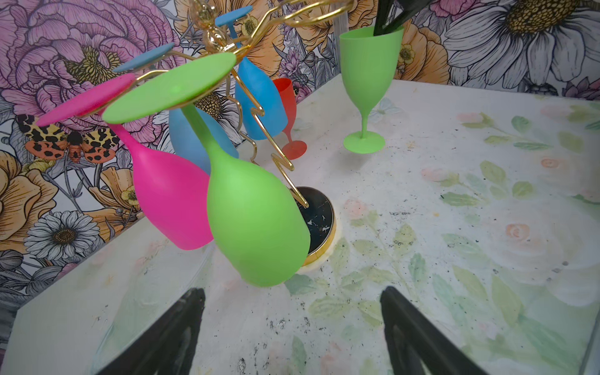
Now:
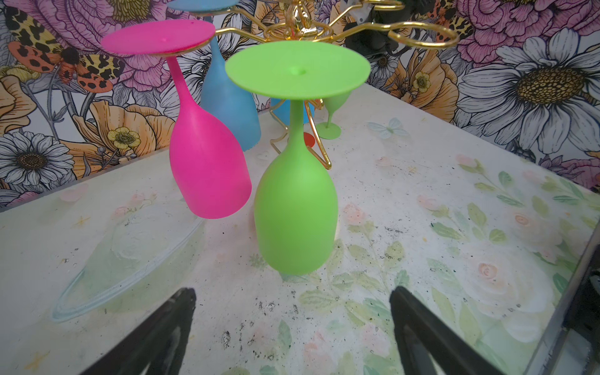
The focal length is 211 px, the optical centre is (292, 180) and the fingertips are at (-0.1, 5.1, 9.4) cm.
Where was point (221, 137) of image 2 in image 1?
[176, 169]
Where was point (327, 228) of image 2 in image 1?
[288, 228]
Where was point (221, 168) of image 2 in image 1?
[183, 198]
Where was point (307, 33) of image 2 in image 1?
[227, 50]
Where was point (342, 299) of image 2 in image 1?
[354, 300]
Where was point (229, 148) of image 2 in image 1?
[187, 177]
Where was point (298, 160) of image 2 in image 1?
[222, 169]
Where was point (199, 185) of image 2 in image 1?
[169, 219]
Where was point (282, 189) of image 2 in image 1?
[220, 203]
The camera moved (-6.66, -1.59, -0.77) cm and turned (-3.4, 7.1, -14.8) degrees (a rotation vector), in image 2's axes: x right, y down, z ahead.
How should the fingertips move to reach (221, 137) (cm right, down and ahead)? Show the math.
In image 1: (176, 169)
Lens distortion: small
Corrected for the turn = (176, 169) rotated by (3.4, -7.1, 14.8) degrees = (147, 120)
Shift in x = 147 − 221 = -74 px
Pixels from centre = 147 − 292 = -145 px
Depth = (focal length × move right − pixels from centre × move ahead) / shift = (211 × (-6.66) − (-145) × (-0.77)) / (-74) = (-1405.26 − 111.65) / (-74) = -1516.91 / (-74) = 20.5 cm
Right of the camera ≈ -6.9 cm
Down from the camera ≈ -4.0 cm
Offset = (right, down, depth) − fingertips = (-6.9, -4.0, 20.5) − (-0.1, 5.1, 9.4) = (-6.8, -9.1, 11.1) cm
Between the fingers? no
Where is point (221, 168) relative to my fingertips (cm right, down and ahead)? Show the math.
In image 1: (183, 198)
Lens distortion: small
Corrected for the turn = (183, 198) rotated by (3.4, -7.1, 14.8) degrees = (148, 152)
Shift in x = 148 − 221 = -73 px
Pixels from centre = 148 − 292 = -144 px
Depth = (focal length × move right − pixels from centre × move ahead) / shift = (211 × (-6.66) − (-144) × (-0.77)) / (-73) = (-1405.26 − 110.88) / (-73) = -1516.14 / (-73) = 20.8 cm
Right of the camera = (x − centre x) × depth / focal length = (221 − 292) × 20.8 / 211 = -7.0 cm
Down from the camera = (y − centre y) × depth / focal length = (168 − 180) × 20.8 / 211 = -1.2 cm
Offset = (right, down, depth) − fingertips = (-7.0, -1.2, 20.8) − (-0.1, 5.1, 9.4) = (-6.9, -6.3, 11.4) cm
Between the fingers? no
